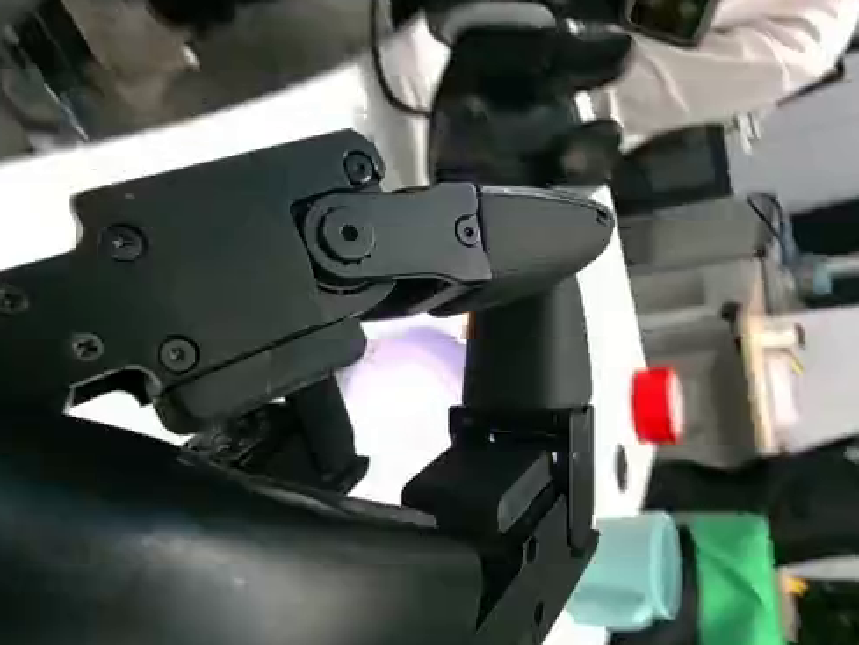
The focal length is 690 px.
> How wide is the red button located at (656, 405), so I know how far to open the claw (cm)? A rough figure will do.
roughly 6 centimetres
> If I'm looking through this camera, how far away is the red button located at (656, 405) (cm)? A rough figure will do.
roughly 80 centimetres
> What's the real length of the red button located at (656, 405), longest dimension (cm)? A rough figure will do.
roughly 9 centimetres
